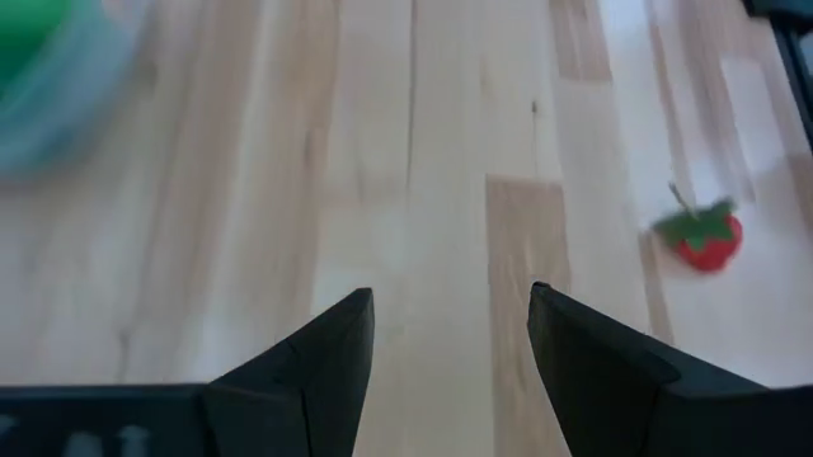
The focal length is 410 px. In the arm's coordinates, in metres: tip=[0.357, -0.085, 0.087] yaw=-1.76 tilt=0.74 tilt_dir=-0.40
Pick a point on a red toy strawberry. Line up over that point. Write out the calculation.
Red toy strawberry: pixel (701, 232)
Going straight down, the gripper lands at: (396, 343)
Error right in the image: about 0.155 m
Error up in the image: about 0.056 m
Image right, in the arm's axes = (cos(yaw), sin(yaw)) = (cos(-1.76), sin(-1.76)) = (-0.188, -0.982)
Image up, in the arm's axes = (-sin(yaw), cos(yaw)) = (0.982, -0.188)
Move = error right * image right + error up * image up = 0.155 * (-0.188, -0.982) + 0.056 * (0.982, -0.188) = (0.026, -0.163) m
Goal = tip + move = (0.357, -0.085) + (0.026, -0.163) = (0.383, -0.248) m
Length of the move = sqrt(0.026^2 + (-0.163)^2) = 0.165 m
Lined up before the move (within 0.02 m)? 0.165 >= 0.02, so no
